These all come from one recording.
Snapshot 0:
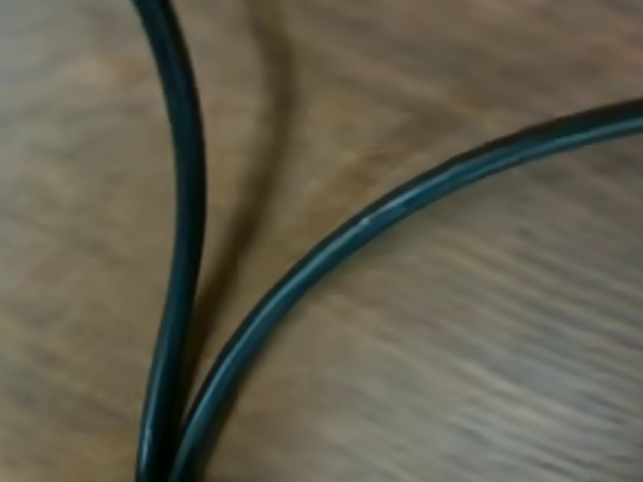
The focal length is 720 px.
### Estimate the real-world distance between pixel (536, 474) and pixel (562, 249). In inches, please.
about 1.2 inches

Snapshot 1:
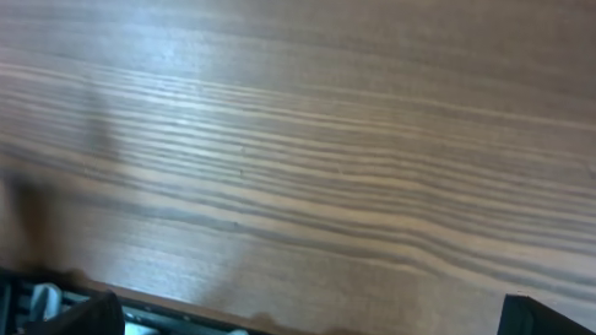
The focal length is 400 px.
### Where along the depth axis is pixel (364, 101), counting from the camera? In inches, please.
about 14.0 inches

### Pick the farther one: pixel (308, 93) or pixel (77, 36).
pixel (77, 36)

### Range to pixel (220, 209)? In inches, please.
about 15.1 inches

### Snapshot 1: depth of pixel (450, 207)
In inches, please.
about 13.2 inches

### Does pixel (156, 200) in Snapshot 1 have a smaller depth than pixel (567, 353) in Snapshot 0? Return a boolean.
false

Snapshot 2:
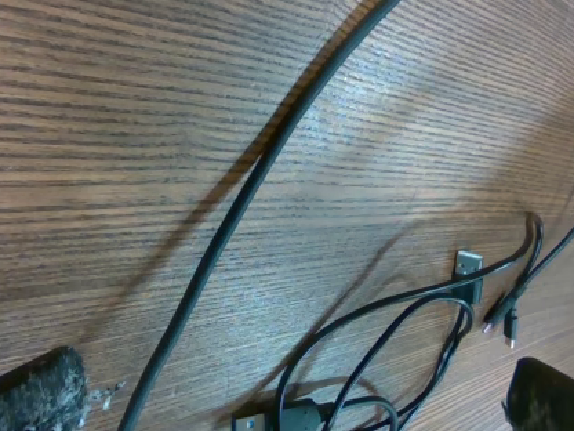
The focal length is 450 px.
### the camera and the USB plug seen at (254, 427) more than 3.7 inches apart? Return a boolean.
true

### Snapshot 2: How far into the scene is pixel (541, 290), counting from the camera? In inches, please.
about 12.9 inches

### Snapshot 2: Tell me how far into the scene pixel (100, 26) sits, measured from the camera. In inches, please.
about 3.7 inches

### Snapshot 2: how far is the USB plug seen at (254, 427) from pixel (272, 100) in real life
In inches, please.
about 5.2 inches

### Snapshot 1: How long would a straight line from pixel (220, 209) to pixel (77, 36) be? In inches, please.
about 9.5 inches

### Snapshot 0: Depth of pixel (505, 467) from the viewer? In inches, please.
about 3.9 inches

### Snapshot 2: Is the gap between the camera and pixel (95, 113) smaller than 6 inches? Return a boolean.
true

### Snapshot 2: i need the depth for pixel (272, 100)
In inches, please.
about 4.9 inches

